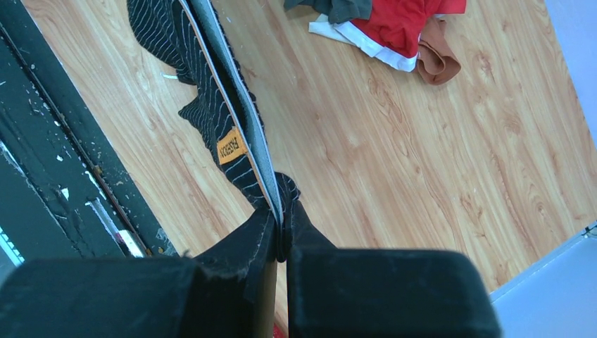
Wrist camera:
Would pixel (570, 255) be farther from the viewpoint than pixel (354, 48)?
Yes
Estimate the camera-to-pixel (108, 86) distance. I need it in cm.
It's 37.9 cm away.
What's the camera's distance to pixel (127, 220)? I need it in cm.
Depth: 40.8 cm.
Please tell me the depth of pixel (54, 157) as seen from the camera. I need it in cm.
It's 37.1 cm away.
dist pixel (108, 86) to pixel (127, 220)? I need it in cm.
17.8 cm
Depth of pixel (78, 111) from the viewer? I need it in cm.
39.1 cm.
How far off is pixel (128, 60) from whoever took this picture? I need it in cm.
It's about 38.2 cm away.
